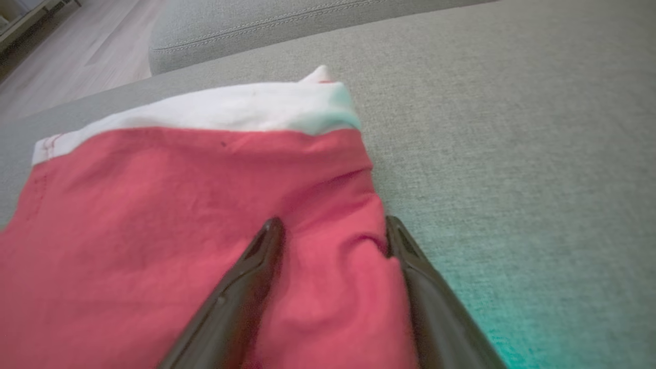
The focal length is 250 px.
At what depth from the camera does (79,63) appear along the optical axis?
127.6cm

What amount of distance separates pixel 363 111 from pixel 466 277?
0.095m

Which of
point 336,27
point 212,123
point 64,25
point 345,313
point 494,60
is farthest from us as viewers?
point 64,25

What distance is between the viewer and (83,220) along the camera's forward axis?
86mm

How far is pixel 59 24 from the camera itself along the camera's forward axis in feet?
5.859

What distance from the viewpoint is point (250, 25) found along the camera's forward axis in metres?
0.332

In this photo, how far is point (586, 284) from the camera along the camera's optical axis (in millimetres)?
80

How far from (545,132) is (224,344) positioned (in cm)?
14.9

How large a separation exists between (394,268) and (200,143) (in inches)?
3.18

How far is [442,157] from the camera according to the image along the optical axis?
0.113 metres

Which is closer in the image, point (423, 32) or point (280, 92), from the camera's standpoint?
point (280, 92)

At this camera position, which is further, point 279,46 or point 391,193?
point 279,46

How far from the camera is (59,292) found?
7.6cm

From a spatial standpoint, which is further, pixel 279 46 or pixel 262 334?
pixel 279 46

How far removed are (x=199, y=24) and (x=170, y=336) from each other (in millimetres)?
420

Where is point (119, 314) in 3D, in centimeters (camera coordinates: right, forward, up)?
(-6.4, 7.5, -3.4)

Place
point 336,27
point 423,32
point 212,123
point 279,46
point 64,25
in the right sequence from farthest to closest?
point 64,25 > point 336,27 > point 279,46 > point 423,32 > point 212,123

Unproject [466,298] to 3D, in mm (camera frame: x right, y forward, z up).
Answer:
(46, 84, -31)

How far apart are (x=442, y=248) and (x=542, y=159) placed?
0.202ft

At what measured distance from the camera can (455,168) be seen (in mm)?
109

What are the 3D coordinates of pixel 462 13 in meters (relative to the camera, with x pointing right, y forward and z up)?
(0.104, 0.190, 0.149)

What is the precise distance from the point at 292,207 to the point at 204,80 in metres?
0.157

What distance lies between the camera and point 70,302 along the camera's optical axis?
76 mm
